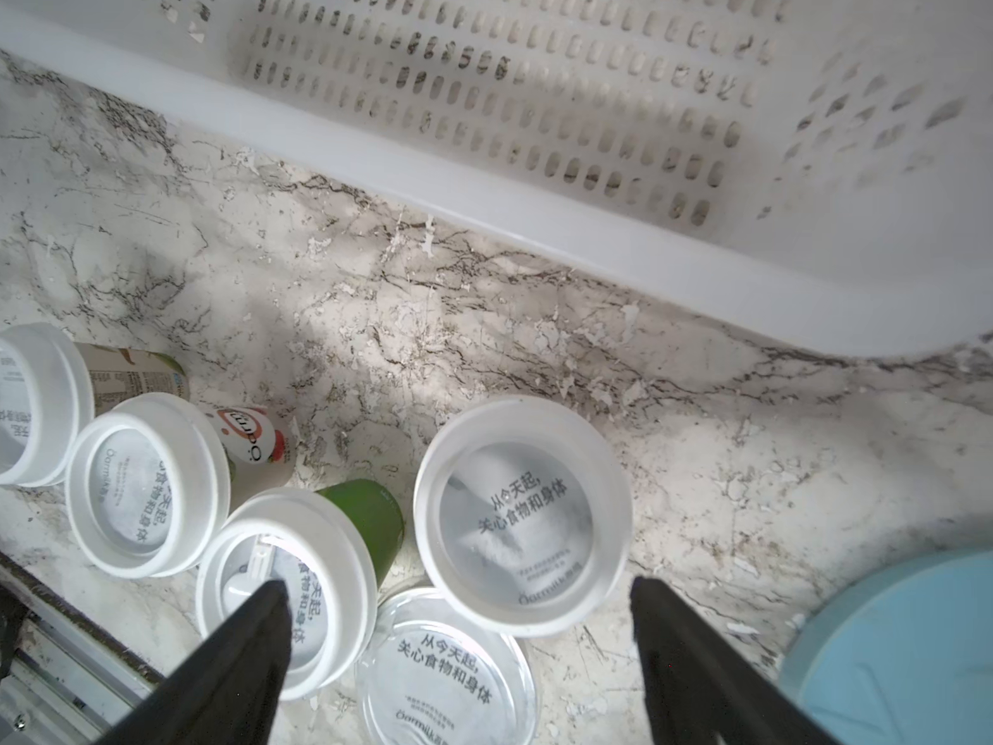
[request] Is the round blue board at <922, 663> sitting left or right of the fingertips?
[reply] Right.
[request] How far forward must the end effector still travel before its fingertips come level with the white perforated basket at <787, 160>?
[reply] 12.2 centimetres.
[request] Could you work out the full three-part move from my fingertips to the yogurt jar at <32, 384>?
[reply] 17.9 centimetres to the left / 0.1 centimetres up / 9.5 centimetres forward.
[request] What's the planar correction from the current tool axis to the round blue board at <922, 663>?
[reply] 18.3 centimetres to the right / 8.3 centimetres down.
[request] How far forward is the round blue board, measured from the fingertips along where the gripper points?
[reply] 3.9 centimetres.
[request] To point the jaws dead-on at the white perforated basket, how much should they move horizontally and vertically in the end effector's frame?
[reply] 13.1 centimetres to the right / 8.1 centimetres up.
